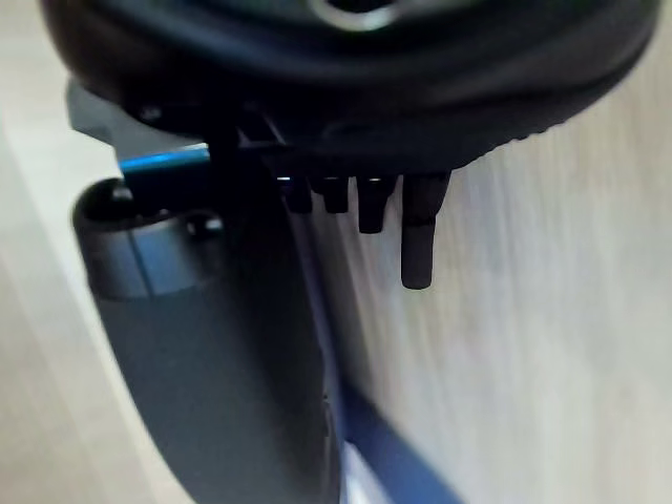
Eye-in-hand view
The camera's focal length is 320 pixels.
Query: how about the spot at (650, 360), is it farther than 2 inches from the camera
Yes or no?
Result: yes
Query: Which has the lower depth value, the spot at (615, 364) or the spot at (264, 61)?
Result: spot at (264, 61)
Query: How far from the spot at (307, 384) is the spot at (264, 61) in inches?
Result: 2.5
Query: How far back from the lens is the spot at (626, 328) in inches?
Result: 3.9
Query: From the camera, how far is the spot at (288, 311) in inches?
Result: 2.6
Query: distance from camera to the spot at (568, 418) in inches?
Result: 4.8
